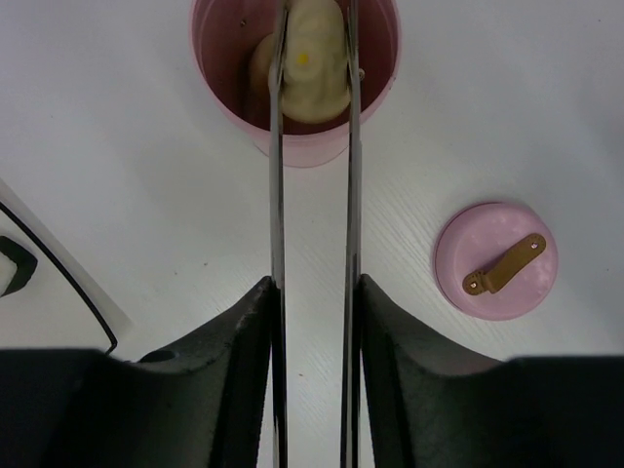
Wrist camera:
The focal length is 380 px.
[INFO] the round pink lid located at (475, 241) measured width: 10.7cm
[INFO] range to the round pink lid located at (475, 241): 33.0cm
